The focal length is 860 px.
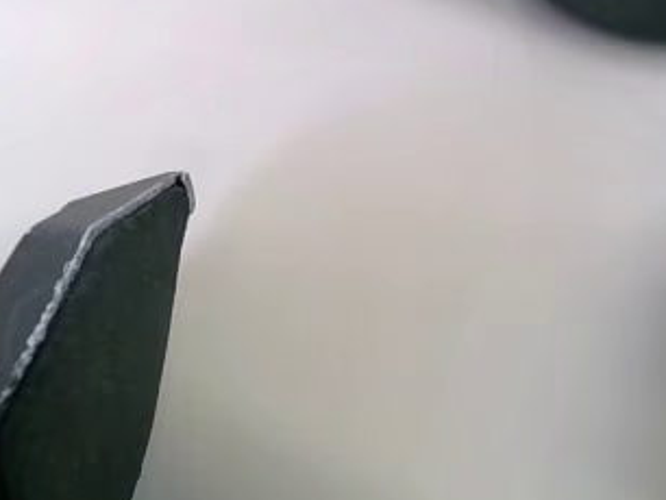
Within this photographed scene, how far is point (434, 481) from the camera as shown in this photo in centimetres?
9.2

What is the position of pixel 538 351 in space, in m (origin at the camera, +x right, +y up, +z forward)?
(0.024, -0.012, 0.101)

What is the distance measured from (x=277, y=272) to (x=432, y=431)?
0.088 ft

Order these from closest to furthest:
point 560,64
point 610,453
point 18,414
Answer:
point 18,414
point 610,453
point 560,64

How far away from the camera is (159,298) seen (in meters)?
0.094

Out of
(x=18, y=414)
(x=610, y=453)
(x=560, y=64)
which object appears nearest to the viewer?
(x=18, y=414)

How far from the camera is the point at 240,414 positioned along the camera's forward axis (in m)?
0.096

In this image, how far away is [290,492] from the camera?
92mm

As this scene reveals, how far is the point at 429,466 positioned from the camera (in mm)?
93

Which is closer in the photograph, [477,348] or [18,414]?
[18,414]

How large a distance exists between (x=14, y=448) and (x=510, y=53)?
0.316ft

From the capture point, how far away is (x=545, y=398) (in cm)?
9.7

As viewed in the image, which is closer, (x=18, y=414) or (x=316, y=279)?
(x=18, y=414)

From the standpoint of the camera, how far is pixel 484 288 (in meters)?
0.106

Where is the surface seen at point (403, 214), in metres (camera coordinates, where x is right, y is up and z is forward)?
(0.009, 0.005, 0.113)

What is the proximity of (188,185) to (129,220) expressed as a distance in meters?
0.019

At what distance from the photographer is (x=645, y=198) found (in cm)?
11.4

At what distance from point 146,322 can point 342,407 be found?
0.023 meters

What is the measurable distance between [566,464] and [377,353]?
0.024 meters

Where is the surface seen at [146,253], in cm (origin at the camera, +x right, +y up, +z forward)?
(-1.8, 0.0, 8.9)

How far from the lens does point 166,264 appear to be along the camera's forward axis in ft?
0.316

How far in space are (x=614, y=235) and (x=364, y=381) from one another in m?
0.038
